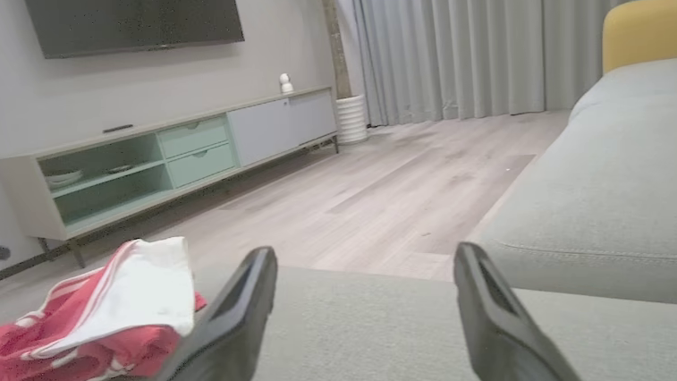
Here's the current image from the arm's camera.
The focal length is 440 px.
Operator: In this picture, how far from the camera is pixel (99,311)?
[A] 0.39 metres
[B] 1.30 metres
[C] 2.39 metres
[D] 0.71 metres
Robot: [A]
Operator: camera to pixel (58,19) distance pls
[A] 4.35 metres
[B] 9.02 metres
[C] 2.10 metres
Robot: [C]
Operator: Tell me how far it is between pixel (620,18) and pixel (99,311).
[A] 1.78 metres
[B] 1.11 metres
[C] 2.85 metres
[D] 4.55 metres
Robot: [C]
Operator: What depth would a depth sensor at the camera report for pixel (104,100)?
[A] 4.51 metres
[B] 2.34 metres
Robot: [B]
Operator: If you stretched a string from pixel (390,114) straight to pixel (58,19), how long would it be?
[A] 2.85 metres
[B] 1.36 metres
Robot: [A]
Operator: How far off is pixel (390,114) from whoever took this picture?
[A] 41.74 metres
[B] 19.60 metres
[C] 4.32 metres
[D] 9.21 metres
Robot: [C]
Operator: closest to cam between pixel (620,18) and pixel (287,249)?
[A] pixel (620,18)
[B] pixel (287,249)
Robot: [B]
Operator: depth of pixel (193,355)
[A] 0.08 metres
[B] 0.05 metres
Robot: [A]
